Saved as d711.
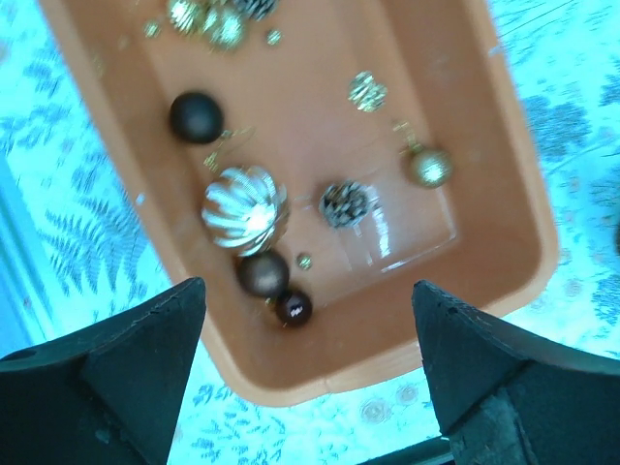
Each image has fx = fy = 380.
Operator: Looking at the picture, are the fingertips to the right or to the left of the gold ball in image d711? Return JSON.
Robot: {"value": "left"}
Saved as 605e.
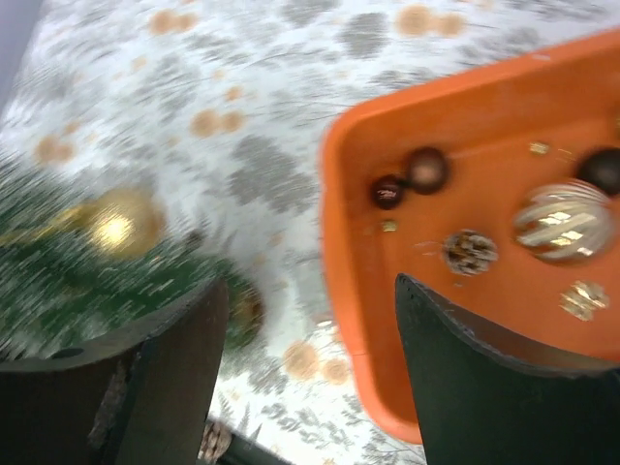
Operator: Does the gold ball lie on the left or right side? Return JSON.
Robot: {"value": "right"}
